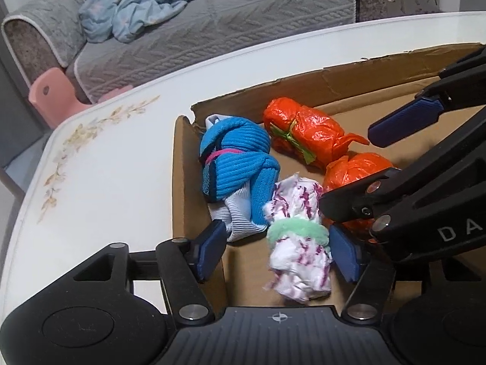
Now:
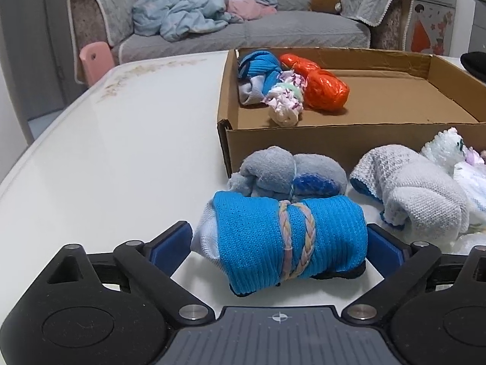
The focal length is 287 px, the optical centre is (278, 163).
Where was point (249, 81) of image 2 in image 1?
[222, 199]
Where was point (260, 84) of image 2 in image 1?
[243, 204]
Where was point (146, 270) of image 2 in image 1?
on the gripper
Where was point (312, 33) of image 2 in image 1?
out of view
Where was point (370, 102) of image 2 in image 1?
hidden
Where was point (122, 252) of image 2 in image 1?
on the gripper
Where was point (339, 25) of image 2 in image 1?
out of view
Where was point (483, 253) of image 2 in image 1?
on the gripper
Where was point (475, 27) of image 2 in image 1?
out of view
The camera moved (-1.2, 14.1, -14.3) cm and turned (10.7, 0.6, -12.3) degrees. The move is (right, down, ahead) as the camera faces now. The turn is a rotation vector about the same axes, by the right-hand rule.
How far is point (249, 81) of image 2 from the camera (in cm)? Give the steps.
In image 1: (222, 199)
Lens distortion: small
Without the rotation = (222, 199) rotated by (-10.7, -0.6, 12.3) degrees = (204, 241)
Disparity in y = 241 - 81 = 160 px
Pixels from centre = 241 - 163 = 78 px
Depth = (focal length * move down - pixels from centre * move ahead) / disparity = (287 * 14.1 - 78 * (-14.3)) / 160 = (4046.7 - (-1115.4)) / 160 = 5162.1 / 160 = 32.3 cm
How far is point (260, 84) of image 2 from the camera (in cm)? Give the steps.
In image 1: (243, 204)
Lens distortion: small
Without the rotation = (243, 204) rotated by (-10.7, -0.6, 12.3) degrees = (224, 251)
Disparity in y = 251 - 84 = 167 px
Pixels from centre = 251 - 163 = 88 px
Depth = (focal length * move down - pixels from centre * move ahead) / disparity = (287 * 14.1 - 88 * (-14.3)) / 167 = (4046.7 - (-1258.4)) / 167 = 5305.1 / 167 = 31.8 cm
